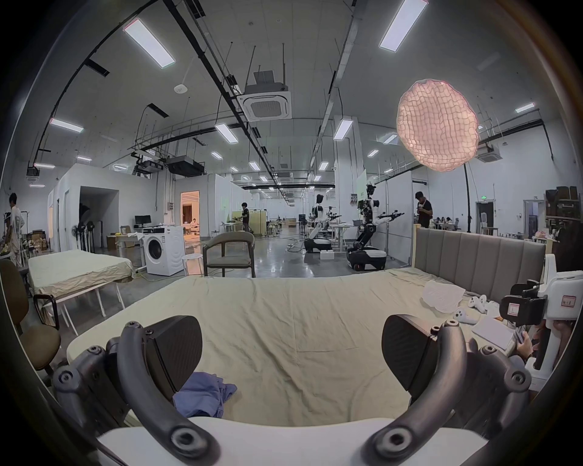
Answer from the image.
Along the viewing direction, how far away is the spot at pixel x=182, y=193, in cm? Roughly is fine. Roughly 702 cm from the viewpoint.
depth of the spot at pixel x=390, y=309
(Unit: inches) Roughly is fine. I'd estimate 27 in.
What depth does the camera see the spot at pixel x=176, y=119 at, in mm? Its depth is about 4913 mm.
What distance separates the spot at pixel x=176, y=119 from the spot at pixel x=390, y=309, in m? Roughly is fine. I get 8.34 m.
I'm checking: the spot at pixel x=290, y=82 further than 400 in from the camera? No.
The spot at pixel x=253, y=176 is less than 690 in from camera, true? Yes.
